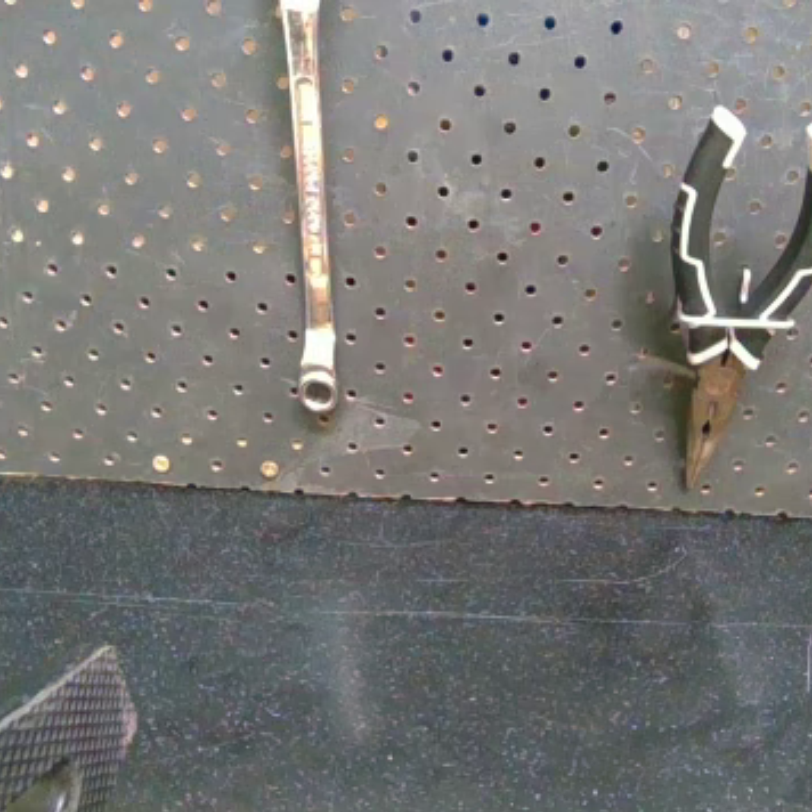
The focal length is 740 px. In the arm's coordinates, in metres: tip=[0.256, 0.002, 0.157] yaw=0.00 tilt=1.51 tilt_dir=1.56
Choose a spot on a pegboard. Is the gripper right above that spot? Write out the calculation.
Pegboard: pixel (28, 297)
Where the gripper would land: below the image
Offset right in the image ≈ -0.206 m
Offset up in the image ≈ 0.232 m
Image right, in the arm's axes = (cos(yaw), sin(yaw)) = (cos(0.00), sin(0.00)) = (1.000, 0.000)
Image up, in the arm's axes = (-sin(yaw), cos(yaw)) = (0.000, 1.000)
Move = offset right · image right + offset up · image up = -0.206 · (1.000, 0.000) + 0.232 · (0.000, 1.000) = (-0.206, 0.232) m
Goal = tip + move = (0.256, 0.002) + (-0.206, 0.232) = (0.050, 0.234) m
Distance to move = √((-0.206)² + 0.232²) = 0.310 m
Lined up (within 0.02 m)? 0.310 ≥ 0.02, so no
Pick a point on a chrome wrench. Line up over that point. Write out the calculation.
Chrome wrench: pixel (306, 87)
Where the gripper would land: below the image
Offset right in the image ≈ -0.079 m
Offset up in the image ≈ 0.244 m
Image right, in the arm's axes = (cos(yaw), sin(yaw)) = (cos(0.00), sin(0.00)) = (1.000, 0.000)
Image up, in the arm's axes = (-sin(yaw), cos(yaw)) = (0.000, 1.000)
Move = offset right · image right + offset up · image up = -0.079 · (1.000, 0.000) + 0.244 · (0.000, 1.000) = (-0.079, 0.244) m
Goal = tip + move = (0.256, 0.002) + (-0.079, 0.244) = (0.177, 0.246) m
Distance to move = √((-0.079)² + 0.244²) = 0.256 m
Lined up already (within 0.02 m)? 0.256 ≥ 0.02, so no
